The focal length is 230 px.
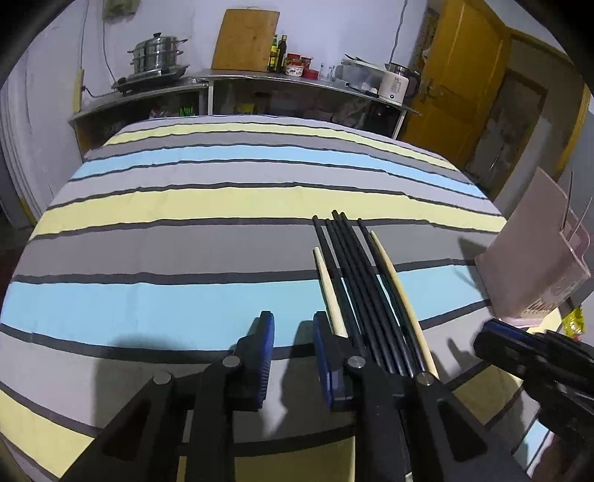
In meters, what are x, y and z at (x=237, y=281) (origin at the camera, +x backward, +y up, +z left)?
(-0.140, -0.014, 0.035)

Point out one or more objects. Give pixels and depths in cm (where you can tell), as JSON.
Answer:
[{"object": "yellow door", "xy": [460, 74]}, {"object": "cutting board", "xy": [245, 39]}, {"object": "steamer pot", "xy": [158, 56]}, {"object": "striped tablecloth", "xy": [186, 260], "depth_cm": 14.2}, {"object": "counter", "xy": [247, 74]}]

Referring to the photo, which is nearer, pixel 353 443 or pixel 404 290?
pixel 353 443

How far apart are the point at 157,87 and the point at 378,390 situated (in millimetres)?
1151

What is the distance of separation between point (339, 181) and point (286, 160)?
0.067 metres

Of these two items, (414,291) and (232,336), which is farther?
(414,291)

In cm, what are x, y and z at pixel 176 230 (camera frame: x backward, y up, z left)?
(-15.6, 2.2, 8.9)

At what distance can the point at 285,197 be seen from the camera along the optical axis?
7.95 inches

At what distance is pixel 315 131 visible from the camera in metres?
0.339

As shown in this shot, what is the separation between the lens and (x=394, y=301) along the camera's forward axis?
150 mm

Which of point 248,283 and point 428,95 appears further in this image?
point 428,95

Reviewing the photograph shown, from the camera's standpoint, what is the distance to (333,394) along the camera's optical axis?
0.216 ft

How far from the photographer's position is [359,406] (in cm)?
6.0

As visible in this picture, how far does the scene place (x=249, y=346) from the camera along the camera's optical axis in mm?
90

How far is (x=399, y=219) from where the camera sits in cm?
21.2

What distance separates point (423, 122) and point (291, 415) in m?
1.611

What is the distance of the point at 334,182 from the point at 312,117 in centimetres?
126.7

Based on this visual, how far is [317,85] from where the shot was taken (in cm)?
80.3
